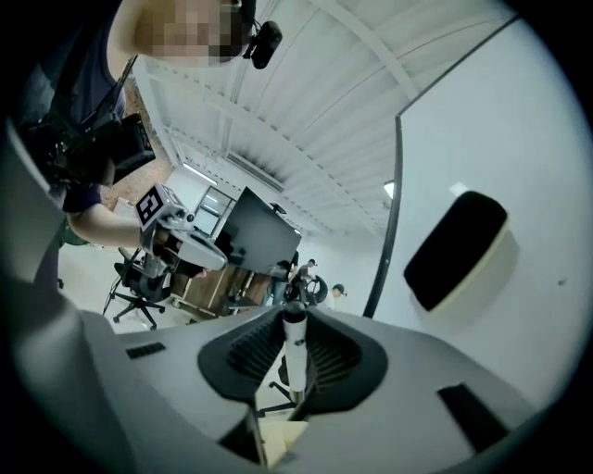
Estimate the camera's range to the spot at x=322, y=174. (in m) Tell me briefly.
It's about 2.41 m away.
Let me know the depth of the spot at x=224, y=207. (in m) Tell me briefly.
Approximately 4.73 m.
How far does the spot at x=198, y=206 lie from the point of view of this shot? (in m) Tell me briefly.
Maybe 4.27 m.
Say the depth of the spot at x=233, y=128. (in m) Tell me briefly.
About 2.08 m from the camera.
